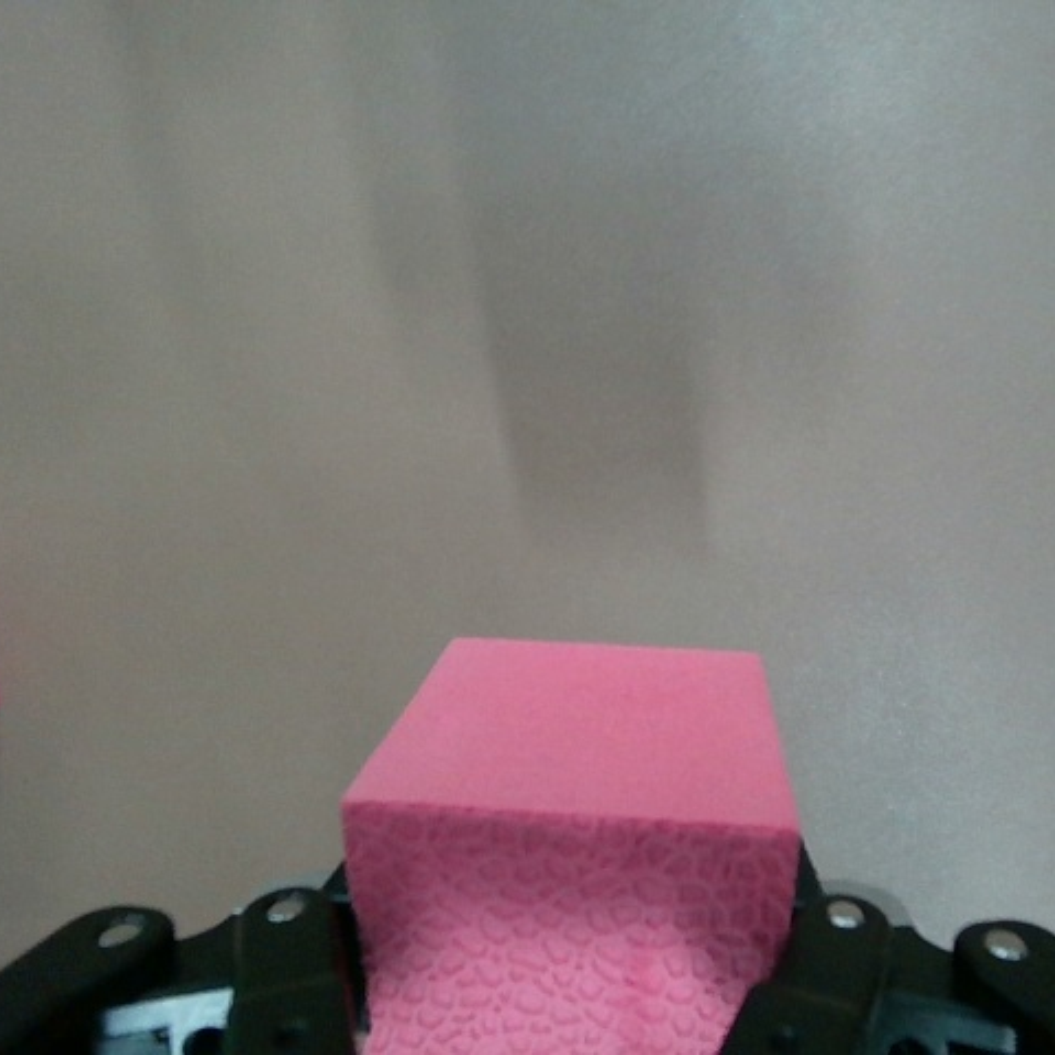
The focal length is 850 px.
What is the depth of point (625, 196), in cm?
26.8
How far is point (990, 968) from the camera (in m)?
0.101
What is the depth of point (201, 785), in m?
0.339
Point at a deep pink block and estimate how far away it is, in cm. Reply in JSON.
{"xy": [572, 823], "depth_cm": 11.0}
